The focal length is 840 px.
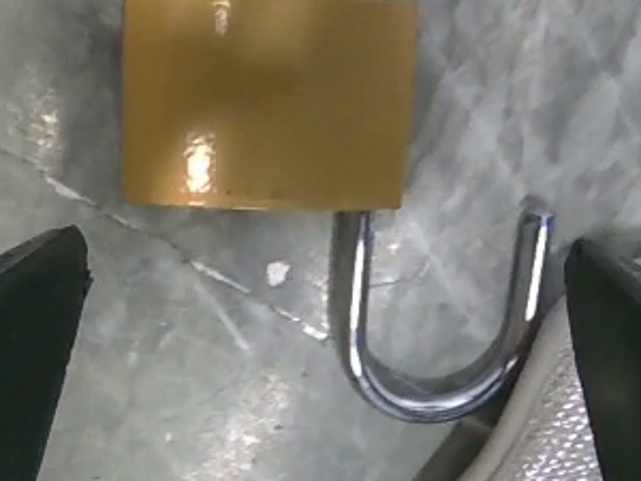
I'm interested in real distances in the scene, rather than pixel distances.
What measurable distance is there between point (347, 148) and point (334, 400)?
2.89 inches

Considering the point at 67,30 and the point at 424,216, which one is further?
the point at 424,216

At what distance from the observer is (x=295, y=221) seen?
0.701 ft

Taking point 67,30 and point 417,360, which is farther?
point 417,360

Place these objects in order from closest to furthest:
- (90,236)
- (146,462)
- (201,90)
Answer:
(201,90) → (90,236) → (146,462)

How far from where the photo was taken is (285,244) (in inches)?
8.48

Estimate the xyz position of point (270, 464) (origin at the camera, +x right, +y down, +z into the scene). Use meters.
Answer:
(-0.013, 0.060, 0.233)

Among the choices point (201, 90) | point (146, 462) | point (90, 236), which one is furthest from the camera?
point (146, 462)

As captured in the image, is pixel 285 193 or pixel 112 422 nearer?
pixel 285 193

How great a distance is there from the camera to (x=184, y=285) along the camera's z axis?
215 mm

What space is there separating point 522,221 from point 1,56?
5.35 inches

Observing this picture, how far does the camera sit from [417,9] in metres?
0.19

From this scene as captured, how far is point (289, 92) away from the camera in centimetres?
18.8

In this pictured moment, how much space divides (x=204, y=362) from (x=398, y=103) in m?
0.08

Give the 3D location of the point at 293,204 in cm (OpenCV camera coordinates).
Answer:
(-0.6, -0.9, 19.6)

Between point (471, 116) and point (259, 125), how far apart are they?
0.186ft

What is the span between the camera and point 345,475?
0.24 meters

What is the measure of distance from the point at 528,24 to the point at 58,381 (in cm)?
13.8

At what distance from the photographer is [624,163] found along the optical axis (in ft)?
0.72

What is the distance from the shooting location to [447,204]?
0.22 metres

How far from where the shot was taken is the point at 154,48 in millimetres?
182

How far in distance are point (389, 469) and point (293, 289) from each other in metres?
0.06

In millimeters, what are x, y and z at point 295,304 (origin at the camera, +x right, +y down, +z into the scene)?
(-6, 16, 221)
